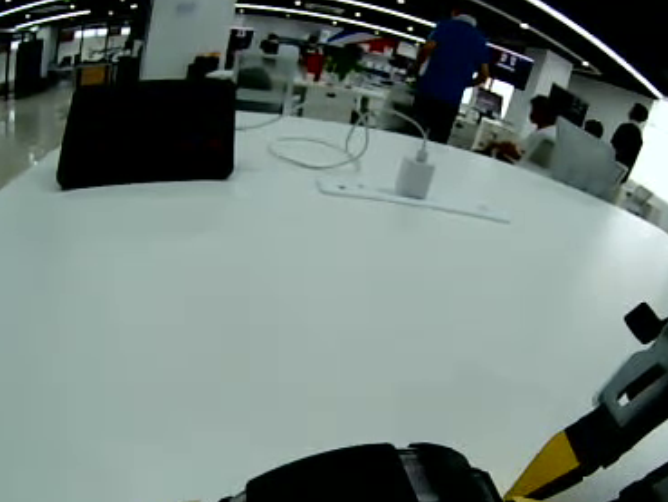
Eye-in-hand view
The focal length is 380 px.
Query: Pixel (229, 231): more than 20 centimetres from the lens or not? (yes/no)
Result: Yes
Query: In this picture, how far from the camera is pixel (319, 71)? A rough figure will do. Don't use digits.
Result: Three hundred sixty-eight centimetres
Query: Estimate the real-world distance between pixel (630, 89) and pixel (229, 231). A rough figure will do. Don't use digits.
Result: Seven hundred nineteen centimetres
